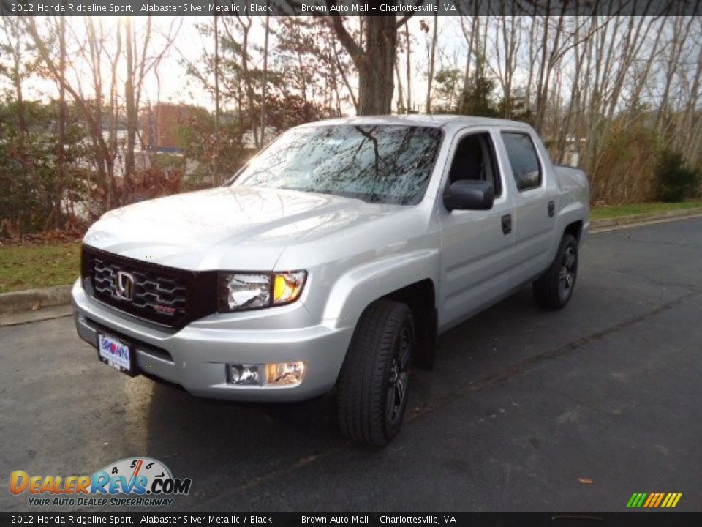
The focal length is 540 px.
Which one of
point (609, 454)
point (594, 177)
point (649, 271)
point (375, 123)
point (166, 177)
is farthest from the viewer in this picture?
point (594, 177)

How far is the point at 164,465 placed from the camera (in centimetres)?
266

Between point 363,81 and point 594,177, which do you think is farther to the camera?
point 594,177

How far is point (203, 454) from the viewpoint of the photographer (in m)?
2.74

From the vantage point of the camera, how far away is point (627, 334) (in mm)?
4820

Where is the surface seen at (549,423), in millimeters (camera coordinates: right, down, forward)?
(1172, 943, 3184)

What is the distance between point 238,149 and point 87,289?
957 centimetres

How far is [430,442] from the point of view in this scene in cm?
294

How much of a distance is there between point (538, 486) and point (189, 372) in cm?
172

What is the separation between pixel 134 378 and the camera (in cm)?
359

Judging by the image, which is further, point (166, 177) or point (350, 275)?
point (166, 177)

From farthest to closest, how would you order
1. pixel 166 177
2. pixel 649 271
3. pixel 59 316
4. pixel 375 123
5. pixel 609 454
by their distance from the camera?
1. pixel 166 177
2. pixel 649 271
3. pixel 59 316
4. pixel 375 123
5. pixel 609 454

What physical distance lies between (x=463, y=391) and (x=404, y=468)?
1.01 m

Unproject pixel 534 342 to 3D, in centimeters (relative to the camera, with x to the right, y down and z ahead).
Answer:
(154, 66, 453)

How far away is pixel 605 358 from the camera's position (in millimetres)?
4238

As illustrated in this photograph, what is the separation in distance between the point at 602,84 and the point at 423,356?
653 inches

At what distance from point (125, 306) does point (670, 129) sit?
2818cm

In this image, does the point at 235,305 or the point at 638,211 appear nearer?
the point at 235,305

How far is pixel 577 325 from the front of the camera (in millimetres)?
5023

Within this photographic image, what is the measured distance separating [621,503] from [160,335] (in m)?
2.24

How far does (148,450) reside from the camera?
2.78m

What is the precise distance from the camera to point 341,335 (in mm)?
2447

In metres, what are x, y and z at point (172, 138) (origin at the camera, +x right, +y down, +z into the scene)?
(-4.56, -3.18, 13.76)
